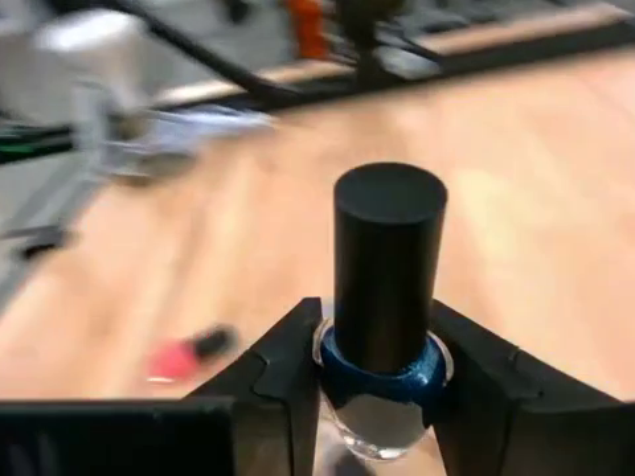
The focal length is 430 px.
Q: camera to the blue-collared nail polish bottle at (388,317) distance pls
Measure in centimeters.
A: approx. 6.8 cm
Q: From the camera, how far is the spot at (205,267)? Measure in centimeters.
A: approx. 37.3 cm
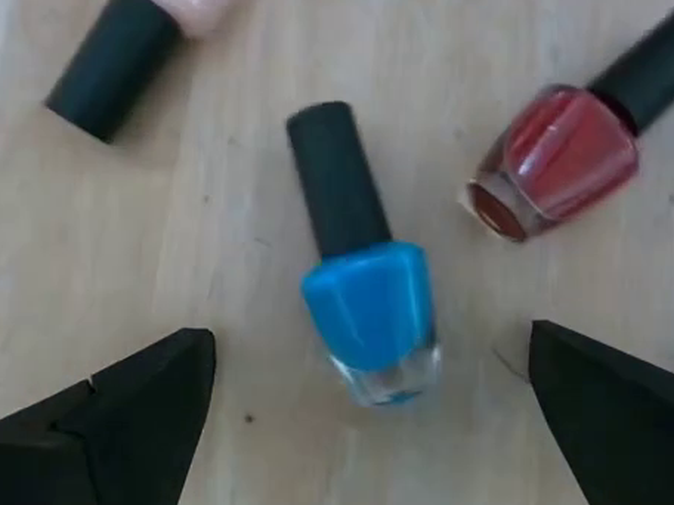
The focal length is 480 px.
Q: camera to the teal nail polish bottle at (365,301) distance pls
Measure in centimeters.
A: approx. 9.3 cm
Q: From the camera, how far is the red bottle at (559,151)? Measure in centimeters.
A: approx. 9.8 cm
